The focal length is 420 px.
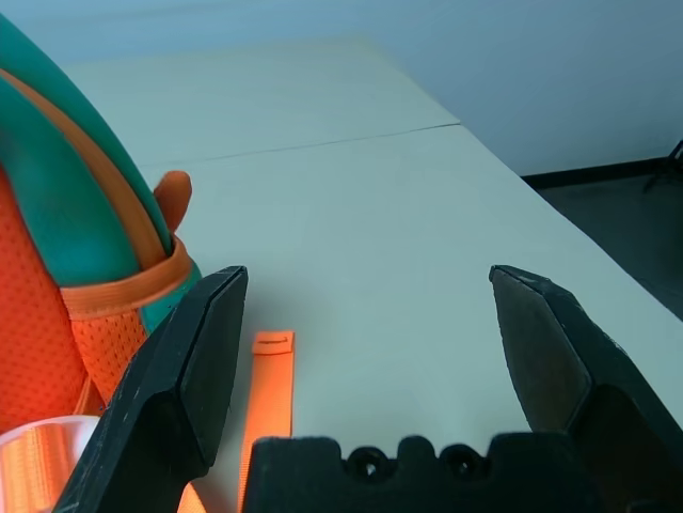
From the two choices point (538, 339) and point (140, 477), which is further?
point (538, 339)

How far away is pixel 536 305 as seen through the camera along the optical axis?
0.319ft

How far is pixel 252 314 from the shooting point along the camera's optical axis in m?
0.288

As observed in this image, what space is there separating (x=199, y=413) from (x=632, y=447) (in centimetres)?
7.8

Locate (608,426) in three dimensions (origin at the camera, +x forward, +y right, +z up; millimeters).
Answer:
(75, 49, -31)

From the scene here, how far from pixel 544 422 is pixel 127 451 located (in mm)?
82

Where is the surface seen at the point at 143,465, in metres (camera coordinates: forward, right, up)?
(0.071, -0.033, -0.036)

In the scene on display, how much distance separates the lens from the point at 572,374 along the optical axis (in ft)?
0.265

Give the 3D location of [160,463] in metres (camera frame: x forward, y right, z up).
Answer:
(0.076, -0.032, -0.038)

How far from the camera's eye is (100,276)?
161 mm

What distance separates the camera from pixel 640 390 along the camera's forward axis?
0.236ft

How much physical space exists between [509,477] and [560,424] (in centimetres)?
3.2

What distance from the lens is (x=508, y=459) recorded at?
6.1cm

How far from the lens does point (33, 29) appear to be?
0.778 metres

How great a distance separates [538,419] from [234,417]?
6.81 inches

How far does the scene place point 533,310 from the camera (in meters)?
0.098

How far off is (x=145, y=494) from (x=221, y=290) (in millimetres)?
47

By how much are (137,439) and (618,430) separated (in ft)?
0.272

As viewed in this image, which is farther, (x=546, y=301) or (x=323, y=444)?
(x=546, y=301)

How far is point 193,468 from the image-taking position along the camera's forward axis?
85 millimetres

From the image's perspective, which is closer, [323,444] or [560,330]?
[323,444]
